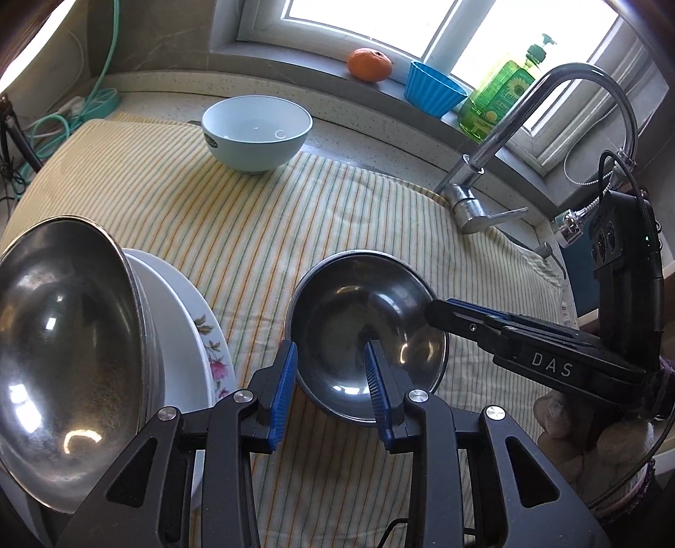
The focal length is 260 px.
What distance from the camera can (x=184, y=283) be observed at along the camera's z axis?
15.6cm

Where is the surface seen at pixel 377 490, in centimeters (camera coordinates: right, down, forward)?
(3.6, 16.8, 15.4)

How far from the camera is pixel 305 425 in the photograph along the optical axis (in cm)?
16.5

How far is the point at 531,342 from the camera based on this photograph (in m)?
0.085

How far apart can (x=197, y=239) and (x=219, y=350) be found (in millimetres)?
101

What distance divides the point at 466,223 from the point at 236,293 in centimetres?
26.7

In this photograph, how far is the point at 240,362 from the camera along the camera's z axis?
170mm

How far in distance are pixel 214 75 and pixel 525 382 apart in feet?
2.170

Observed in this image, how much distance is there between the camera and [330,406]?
13.4 cm

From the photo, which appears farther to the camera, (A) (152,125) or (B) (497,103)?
(B) (497,103)

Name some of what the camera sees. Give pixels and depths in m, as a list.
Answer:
- small steel bowl [359, 321]: 0.181 m
- green soap bottle [494, 106]: 0.305 m
- blue cup [435, 89]: 0.298 m
- faucet [468, 207]: 0.280 m
- light blue bowl [257, 131]: 0.237 m
- striped cloth [253, 219]: 0.219 m

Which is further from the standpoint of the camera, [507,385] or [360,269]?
[507,385]

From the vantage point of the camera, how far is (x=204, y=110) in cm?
32.2

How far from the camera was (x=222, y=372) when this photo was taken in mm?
142

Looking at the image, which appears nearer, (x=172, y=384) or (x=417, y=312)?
(x=172, y=384)

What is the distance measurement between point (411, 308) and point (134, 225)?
245mm

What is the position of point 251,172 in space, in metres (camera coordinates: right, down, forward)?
(-0.081, -0.108, 0.235)

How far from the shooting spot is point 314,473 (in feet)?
0.492
